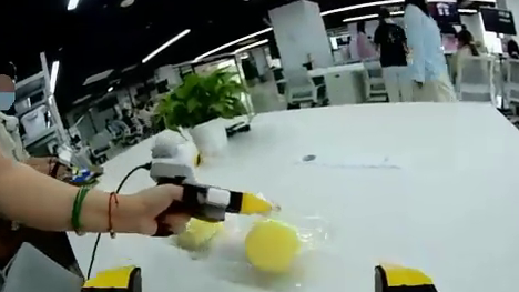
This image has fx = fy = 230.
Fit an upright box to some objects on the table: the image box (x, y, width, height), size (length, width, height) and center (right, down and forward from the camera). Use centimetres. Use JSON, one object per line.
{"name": "yellow ball", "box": [245, 220, 56, 53], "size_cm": [7.0, 5.0, 6.9], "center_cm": [2.0, 14.6, 29.6]}

